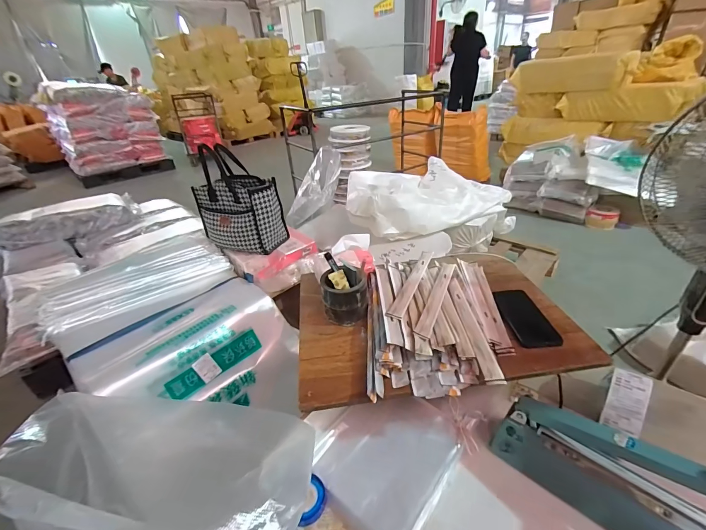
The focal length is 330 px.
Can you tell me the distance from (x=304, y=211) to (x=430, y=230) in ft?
2.482

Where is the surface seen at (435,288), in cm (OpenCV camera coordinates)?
(17.6, 4.9, 69.9)

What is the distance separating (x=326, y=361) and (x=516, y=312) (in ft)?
1.313

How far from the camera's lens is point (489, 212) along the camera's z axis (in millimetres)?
1786

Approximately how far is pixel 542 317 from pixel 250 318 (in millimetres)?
790

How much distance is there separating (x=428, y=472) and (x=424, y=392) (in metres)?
0.150

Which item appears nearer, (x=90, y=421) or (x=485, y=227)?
(x=90, y=421)

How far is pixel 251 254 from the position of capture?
3.793ft

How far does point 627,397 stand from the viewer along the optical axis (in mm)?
554

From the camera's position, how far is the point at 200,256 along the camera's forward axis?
118.4 centimetres

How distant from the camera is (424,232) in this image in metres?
1.593

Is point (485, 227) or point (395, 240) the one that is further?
point (485, 227)

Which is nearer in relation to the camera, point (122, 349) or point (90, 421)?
point (90, 421)

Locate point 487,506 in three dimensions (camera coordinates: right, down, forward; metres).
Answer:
(0.217, 0.388, 0.527)

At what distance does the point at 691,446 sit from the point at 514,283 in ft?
1.299

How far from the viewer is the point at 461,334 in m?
0.592

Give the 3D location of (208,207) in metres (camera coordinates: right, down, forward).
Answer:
(-0.518, -0.206, 1.172)

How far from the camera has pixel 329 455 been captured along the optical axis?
0.589m

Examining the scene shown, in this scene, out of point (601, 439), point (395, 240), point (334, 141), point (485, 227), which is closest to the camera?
point (601, 439)

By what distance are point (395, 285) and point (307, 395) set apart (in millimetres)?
296

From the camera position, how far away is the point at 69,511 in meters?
0.400

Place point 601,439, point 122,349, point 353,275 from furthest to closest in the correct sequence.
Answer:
point 122,349
point 353,275
point 601,439

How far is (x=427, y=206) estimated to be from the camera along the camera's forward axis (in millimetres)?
1531
